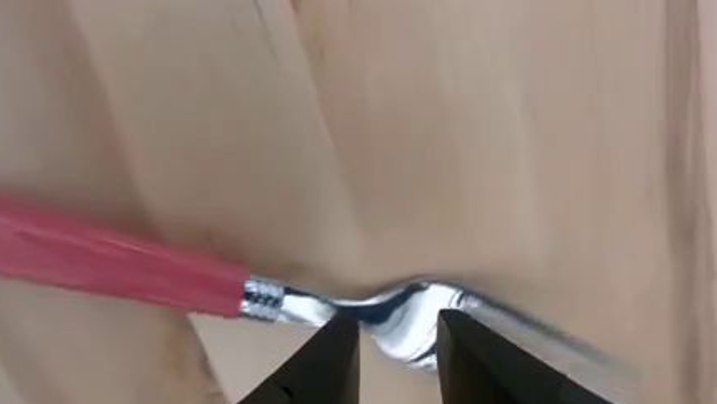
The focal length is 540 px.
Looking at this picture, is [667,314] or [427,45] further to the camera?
[667,314]

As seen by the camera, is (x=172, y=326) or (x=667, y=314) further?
(x=667, y=314)

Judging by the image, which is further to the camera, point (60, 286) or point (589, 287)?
point (589, 287)

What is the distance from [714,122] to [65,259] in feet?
0.53

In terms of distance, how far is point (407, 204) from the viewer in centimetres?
13.1

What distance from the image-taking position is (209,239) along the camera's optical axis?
0.409 ft

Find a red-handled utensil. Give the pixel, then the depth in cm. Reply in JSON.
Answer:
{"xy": [25, 242], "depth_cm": 11.2}

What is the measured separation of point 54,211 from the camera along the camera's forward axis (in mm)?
116

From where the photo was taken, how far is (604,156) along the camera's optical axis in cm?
13.7

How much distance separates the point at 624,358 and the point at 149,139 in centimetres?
14.4

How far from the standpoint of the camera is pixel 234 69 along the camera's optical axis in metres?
0.12

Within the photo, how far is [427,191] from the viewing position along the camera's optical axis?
131 millimetres

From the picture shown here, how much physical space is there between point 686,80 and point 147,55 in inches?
4.97

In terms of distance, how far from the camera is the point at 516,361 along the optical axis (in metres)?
0.08

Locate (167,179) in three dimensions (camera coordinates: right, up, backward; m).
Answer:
(-0.042, 0.005, -0.119)

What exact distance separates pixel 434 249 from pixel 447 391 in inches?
1.80

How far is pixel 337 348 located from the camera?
0.278 ft

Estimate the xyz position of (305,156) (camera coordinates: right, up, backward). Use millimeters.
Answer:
(-12, 10, -123)
